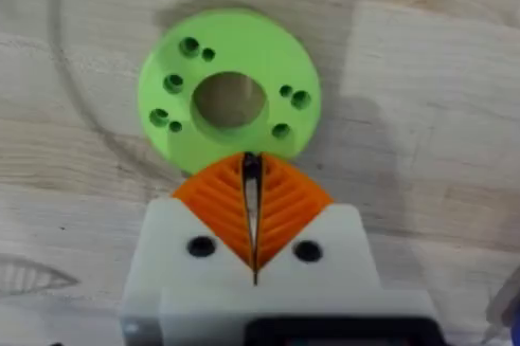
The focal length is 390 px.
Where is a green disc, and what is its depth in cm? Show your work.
Location: (225, 40)
Edge pixels: (138, 101), (315, 74)
Size in pixels = sqrt((315 - 138)**2 + (101 - 74)**2) = 179 px
Actual size ~ 8.5 cm
Depth = focal length * actual size / size in pixels = 390 * 8.5 / 179 = 18.5 cm
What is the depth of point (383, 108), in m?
0.211
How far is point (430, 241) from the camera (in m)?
0.257
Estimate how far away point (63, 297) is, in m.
0.275
